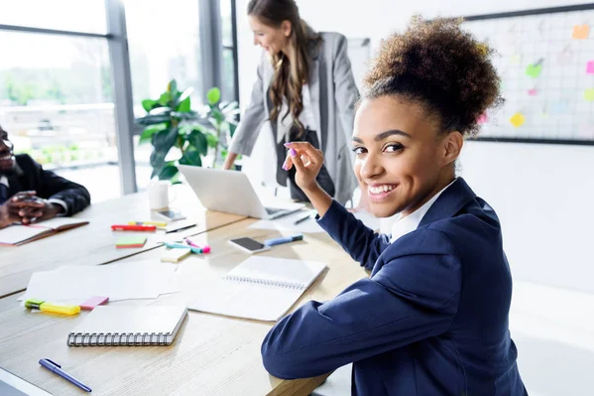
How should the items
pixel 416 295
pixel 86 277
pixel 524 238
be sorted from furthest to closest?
pixel 524 238, pixel 86 277, pixel 416 295

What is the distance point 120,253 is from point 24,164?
37.3 inches

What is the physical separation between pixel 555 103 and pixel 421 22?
226 centimetres

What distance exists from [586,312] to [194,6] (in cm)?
344

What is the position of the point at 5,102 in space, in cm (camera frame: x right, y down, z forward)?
(-170, -56, 305)

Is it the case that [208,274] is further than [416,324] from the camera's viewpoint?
Yes

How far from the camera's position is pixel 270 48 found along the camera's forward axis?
2215mm

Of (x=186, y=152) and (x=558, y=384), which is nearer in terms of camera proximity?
(x=558, y=384)

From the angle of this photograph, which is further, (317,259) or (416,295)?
(317,259)

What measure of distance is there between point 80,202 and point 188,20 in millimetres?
2569

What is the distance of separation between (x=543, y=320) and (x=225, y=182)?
1.83m

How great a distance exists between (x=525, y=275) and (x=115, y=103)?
2.85m

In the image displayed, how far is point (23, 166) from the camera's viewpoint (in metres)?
2.09

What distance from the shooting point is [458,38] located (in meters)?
0.91

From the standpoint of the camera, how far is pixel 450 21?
961mm

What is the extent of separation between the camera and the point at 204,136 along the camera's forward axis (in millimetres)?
3531

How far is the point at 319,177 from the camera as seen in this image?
2.07 m

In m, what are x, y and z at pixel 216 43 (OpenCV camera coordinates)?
(-0.66, -1.26, 4.26)

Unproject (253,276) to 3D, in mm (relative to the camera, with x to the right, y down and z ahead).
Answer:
(-102, 182, 1217)

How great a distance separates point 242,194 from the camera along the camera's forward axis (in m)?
1.75

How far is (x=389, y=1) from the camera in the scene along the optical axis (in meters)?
3.33

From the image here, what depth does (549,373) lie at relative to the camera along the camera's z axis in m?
2.14

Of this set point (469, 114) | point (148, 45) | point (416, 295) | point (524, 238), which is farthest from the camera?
point (148, 45)
